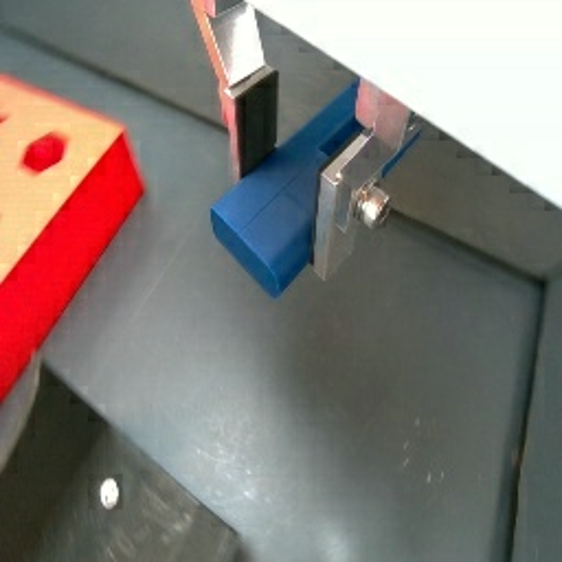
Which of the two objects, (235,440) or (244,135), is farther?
(235,440)

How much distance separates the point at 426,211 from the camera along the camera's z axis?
0.259 metres

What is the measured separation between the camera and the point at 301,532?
7.30 inches

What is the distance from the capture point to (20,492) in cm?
16.4

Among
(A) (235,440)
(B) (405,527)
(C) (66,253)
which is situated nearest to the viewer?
(B) (405,527)

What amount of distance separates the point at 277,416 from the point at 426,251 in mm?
147

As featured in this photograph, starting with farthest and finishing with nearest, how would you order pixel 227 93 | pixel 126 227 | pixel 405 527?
pixel 126 227, pixel 405 527, pixel 227 93

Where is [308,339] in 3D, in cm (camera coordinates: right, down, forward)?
(2.3, 3.0, 23.4)

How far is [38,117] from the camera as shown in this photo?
0.274 meters

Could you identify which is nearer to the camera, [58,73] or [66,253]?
[66,253]

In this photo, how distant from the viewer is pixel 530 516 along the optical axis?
170 mm

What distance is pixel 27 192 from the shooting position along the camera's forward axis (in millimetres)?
237

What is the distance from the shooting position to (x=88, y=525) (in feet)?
0.607

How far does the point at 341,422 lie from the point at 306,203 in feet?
0.390

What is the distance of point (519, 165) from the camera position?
0.058 metres

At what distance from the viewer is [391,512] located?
187mm

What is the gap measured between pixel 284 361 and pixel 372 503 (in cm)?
8.1

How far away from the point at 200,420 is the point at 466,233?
21.1 cm

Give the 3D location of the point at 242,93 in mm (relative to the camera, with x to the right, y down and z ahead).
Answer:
(-12, -51, 124)

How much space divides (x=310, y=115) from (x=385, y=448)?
0.201 meters

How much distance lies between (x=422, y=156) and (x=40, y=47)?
17.92 inches

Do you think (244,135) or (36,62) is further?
(36,62)

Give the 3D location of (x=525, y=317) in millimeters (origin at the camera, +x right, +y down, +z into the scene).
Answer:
(172, 19, 233)
